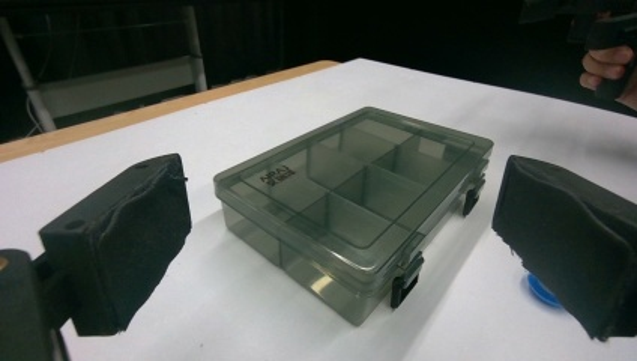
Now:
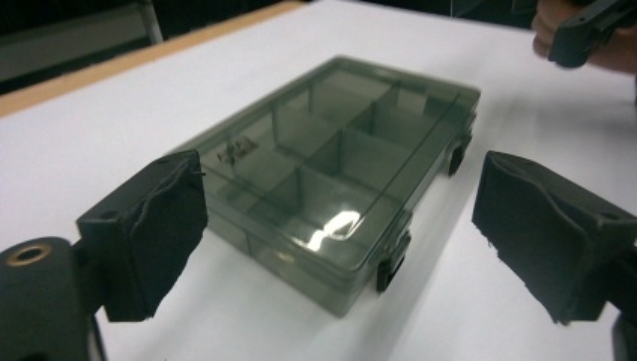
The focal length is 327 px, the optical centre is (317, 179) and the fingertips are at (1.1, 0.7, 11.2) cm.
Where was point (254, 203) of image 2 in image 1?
[290, 217]
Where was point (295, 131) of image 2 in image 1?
[326, 164]
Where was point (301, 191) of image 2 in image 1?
[329, 211]
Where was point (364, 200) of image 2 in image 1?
[382, 222]
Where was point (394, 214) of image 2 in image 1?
[408, 234]
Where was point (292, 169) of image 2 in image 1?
[323, 193]
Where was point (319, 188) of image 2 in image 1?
[344, 210]
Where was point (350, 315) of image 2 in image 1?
[365, 325]
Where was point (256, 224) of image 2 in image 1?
[291, 233]
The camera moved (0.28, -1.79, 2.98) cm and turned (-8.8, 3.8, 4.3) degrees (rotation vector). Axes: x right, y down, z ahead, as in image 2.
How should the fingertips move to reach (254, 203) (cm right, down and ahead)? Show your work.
Same point in image 1: (290, 217)
Lens distortion: small
Corrected for the turn = (290, 217) rotated by (8.8, -3.8, -4.3) degrees = (269, 169)
Disparity in y = 169 - 203 = -34 px
Pixels from centre = 169 - 179 = -10 px
Depth = (focal length * move down - pixels from centre * move ahead) / disparity = (327 * (-1.79) - (-10) * 2.98) / (-34) = (-585.33 - (-29.8)) / (-34) = -555.53 / (-34) = 16.3 cm
Right of the camera = (x - centre x) * depth / focal length = (254 - 317) * 16.3 / 327 = -3.1 cm
Down from the camera = (y - centre y) * depth / focal length = (203 - 179) * 16.3 / 327 = 1.2 cm
Offset = (right, down, depth) - fingertips = (-3.1, 1.2, 16.3) - (1.1, 0.7, 11.2) = (-4.2, 0.5, 5.1) cm
Is that point where the fingertips would close? no
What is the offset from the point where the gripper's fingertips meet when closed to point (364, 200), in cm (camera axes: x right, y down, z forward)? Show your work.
Same point in image 1: (382, 222)
Lens distortion: small
Corrected for the turn = (382, 222) rotated by (8.8, -3.8, -4.3) degrees = (360, 167)
Disparity in y = 167 - 200 = -33 px
Pixels from centre = 167 - 179 = -12 px
Depth = (focal length * move down - pixels from centre * move ahead) / disparity = (327 * (-1.79) - (-12) * 2.98) / (-33) = (-585.33 - (-35.76)) / (-33) = -549.57 / (-33) = 16.7 cm
Right of the camera = (x - centre x) * depth / focal length = (364 - 317) * 16.7 / 327 = 2.4 cm
Down from the camera = (y - centre y) * depth / focal length = (200 - 179) * 16.7 / 327 = 1.1 cm
Offset = (right, down, depth) - fingertips = (2.4, 1.1, 16.7) - (1.1, 0.7, 11.2) = (1.3, 0.4, 5.5) cm
Is that point where the fingertips would close? no
